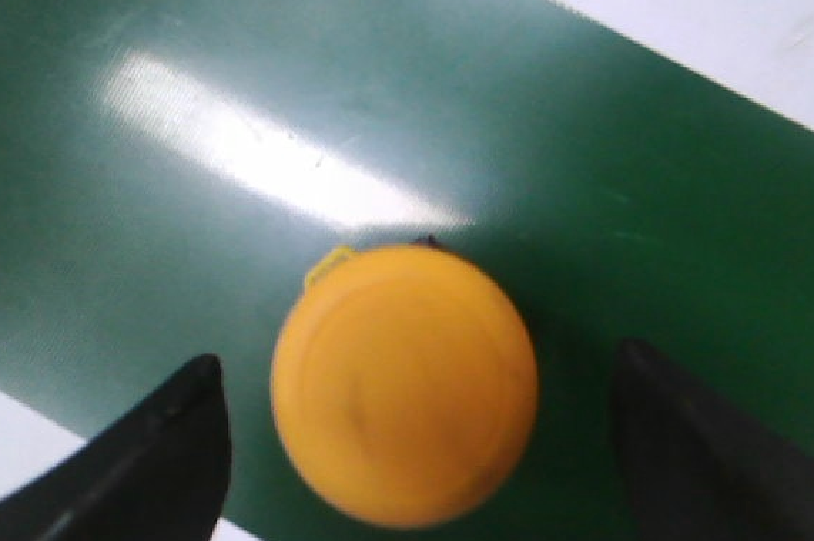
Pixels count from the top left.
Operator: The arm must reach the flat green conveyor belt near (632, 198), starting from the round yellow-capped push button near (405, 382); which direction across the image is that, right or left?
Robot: right
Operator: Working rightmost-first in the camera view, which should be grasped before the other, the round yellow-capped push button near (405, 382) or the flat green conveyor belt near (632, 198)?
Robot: the flat green conveyor belt
